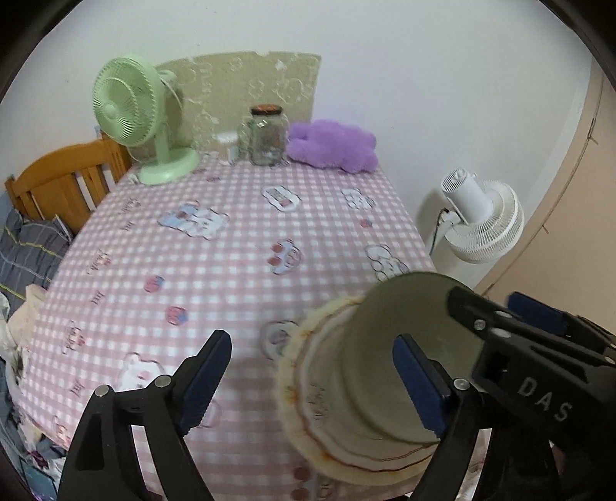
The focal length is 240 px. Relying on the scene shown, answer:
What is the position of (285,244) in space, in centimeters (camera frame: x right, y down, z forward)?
(-3.8, -3.8, 36.2)

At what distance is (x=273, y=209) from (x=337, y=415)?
1.130 ft

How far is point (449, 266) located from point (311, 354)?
112.2cm

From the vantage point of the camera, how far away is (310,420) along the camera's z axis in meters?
0.169

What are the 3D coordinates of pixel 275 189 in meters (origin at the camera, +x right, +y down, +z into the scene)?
(-0.071, -0.160, 0.458)

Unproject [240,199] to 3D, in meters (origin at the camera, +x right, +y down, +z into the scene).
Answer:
(-0.132, -0.131, 0.422)

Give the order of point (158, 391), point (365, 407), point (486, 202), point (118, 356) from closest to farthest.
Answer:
point (158, 391), point (365, 407), point (118, 356), point (486, 202)

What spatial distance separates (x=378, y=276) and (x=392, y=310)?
186 mm

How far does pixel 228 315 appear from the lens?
27.5 centimetres

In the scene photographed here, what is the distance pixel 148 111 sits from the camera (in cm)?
28.3

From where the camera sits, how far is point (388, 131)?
55.7 centimetres

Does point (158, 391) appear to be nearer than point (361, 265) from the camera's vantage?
Yes

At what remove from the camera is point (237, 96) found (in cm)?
45.9

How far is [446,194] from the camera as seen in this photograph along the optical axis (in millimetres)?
550

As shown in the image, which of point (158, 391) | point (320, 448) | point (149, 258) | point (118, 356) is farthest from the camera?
point (149, 258)

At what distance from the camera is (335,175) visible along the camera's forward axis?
525mm

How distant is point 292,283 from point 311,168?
33.5 cm

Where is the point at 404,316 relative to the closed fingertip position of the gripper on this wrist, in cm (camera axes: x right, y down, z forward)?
(7.1, 0.1, 3.6)

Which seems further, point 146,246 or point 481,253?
point 481,253

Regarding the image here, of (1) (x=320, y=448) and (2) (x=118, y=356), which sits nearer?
(1) (x=320, y=448)

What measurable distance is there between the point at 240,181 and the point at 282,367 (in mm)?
398

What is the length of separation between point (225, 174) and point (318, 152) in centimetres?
21.9

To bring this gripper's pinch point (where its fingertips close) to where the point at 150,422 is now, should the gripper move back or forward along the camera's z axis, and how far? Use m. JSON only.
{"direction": "back", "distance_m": 0.082}

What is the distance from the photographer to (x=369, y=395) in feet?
0.420

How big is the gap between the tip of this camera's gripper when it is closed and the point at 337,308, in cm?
12.5

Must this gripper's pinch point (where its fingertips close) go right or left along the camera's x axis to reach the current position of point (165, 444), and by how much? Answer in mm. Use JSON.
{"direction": "left", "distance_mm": 39}

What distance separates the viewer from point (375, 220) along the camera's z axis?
0.435m
